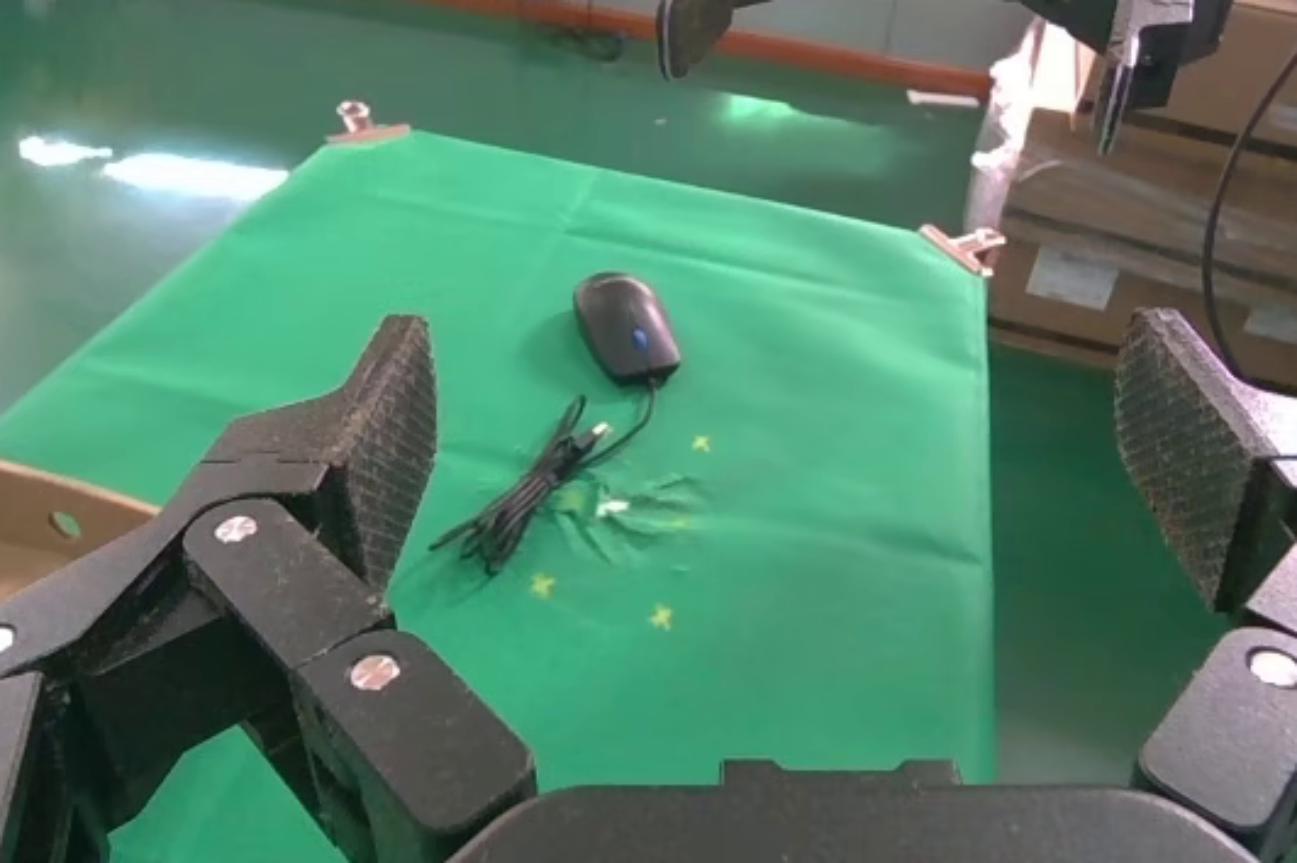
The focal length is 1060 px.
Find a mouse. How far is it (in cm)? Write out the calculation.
Pixel: (627, 325)
Edge pixels: (588, 343), (667, 312)
Size in pixels = sqrt((667 - 588)**2 + (343 - 312)**2) = 85 px
True size ~ 5.7 cm
Depth = focal length * true size / size in pixels = 1060 * 5.7 / 85 = 71.1 cm
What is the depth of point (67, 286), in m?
1.913
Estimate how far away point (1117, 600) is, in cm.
149.5
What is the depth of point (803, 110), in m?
2.700
